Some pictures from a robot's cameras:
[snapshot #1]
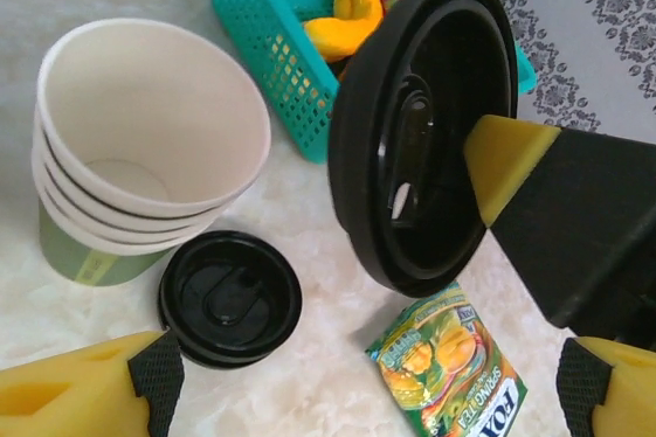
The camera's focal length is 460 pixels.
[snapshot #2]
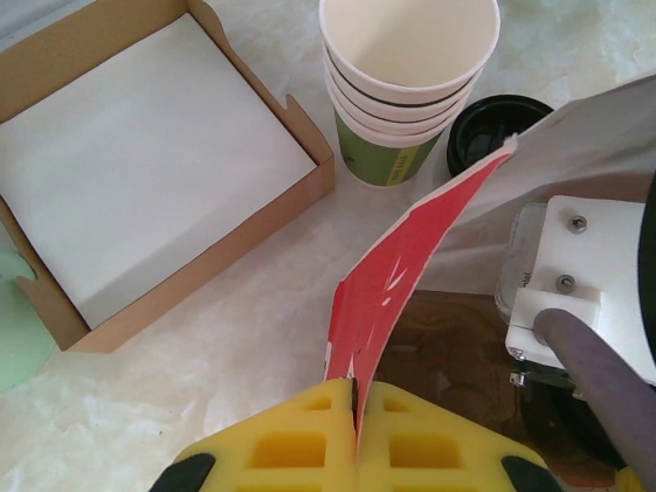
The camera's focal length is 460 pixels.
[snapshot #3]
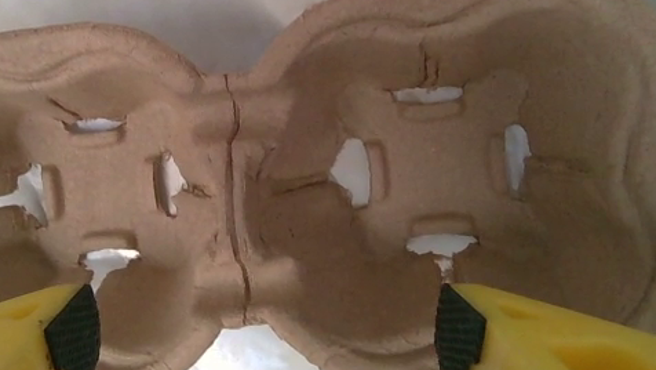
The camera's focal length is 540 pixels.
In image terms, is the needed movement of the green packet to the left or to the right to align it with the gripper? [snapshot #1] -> left
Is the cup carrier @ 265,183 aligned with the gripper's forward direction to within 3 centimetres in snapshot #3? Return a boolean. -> true
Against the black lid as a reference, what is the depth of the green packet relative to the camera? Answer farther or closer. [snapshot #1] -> farther
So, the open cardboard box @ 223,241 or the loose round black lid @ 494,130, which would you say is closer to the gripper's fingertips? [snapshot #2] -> the open cardboard box
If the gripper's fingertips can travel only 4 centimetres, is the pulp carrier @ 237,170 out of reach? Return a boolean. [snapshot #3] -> true
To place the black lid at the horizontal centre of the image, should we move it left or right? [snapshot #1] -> left
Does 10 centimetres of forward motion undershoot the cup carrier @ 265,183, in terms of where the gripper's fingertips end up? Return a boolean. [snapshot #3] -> false
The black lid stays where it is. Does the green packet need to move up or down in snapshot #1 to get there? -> up
